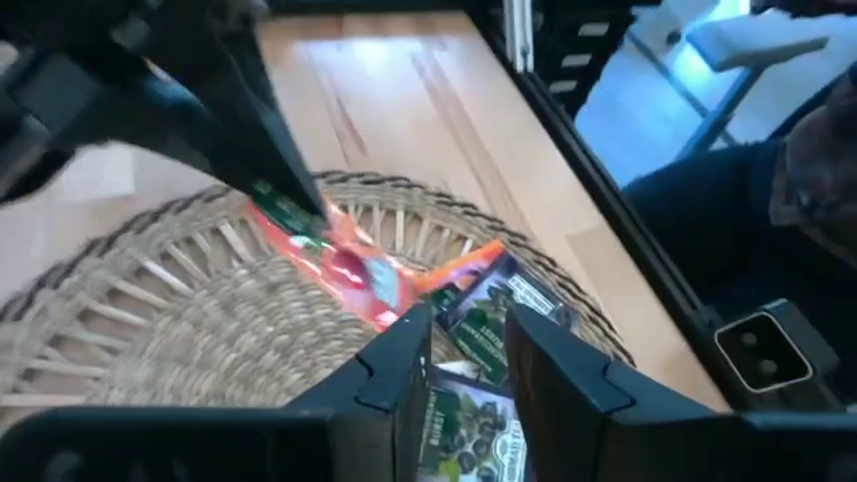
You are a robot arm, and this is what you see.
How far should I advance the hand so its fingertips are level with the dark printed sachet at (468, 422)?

83 millimetres

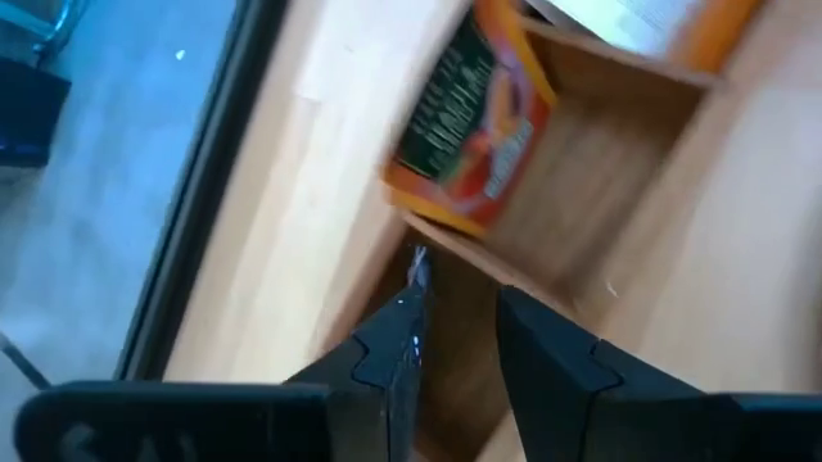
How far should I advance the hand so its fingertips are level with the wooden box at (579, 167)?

67 millimetres

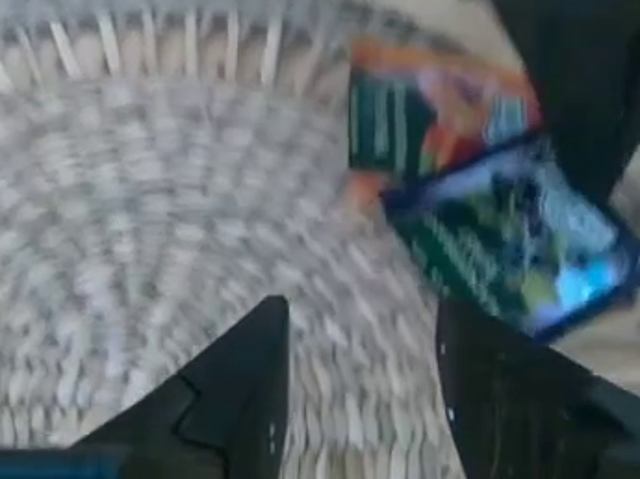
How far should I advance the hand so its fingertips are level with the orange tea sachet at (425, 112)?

118 millimetres

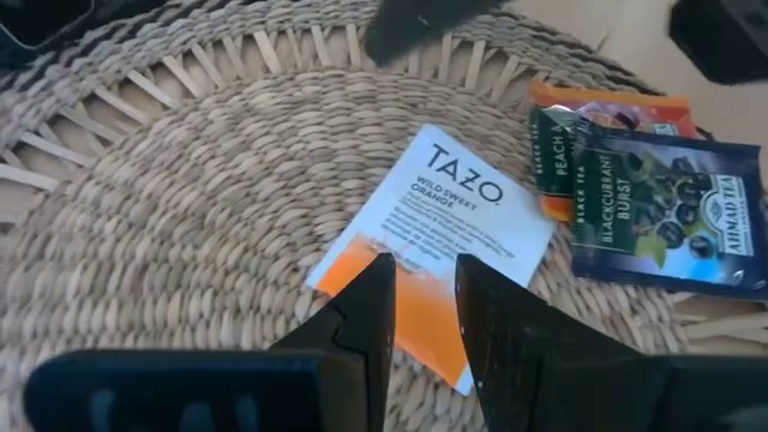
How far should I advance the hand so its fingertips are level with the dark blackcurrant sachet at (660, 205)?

46 millimetres

